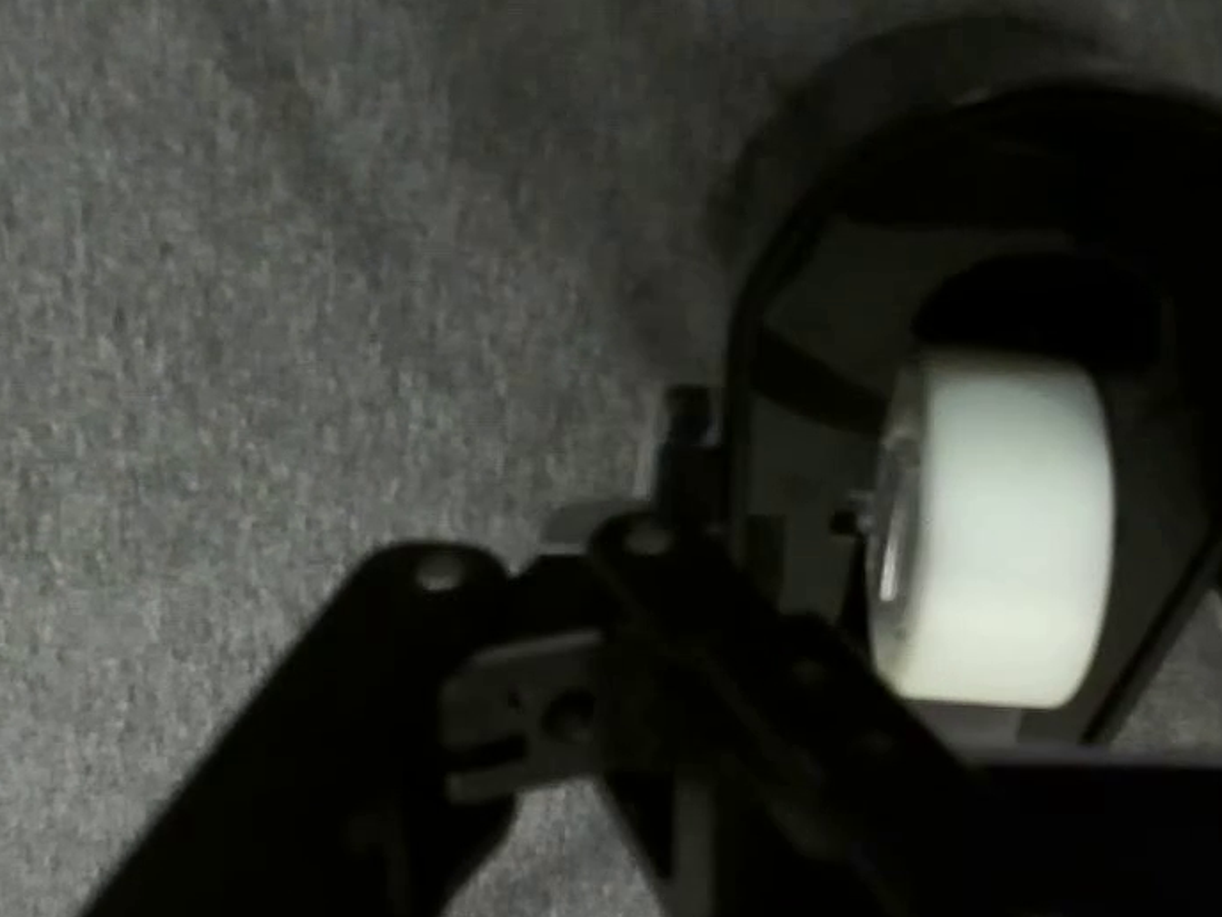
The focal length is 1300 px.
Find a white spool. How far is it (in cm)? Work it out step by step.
Position in the image: (991, 514)
Endpoints: (978, 702), (1006, 355)
Size in the image = sqrt((1006 - 978)^2 + (702 - 355)^2) = 348 px
True size ≈ 3.9 cm
Depth = focal length * true size / size in the image = 1300 * 3.9 / 348 = 14.6 cm
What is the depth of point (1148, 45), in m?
0.18
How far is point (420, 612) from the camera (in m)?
0.11
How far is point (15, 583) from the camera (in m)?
0.22
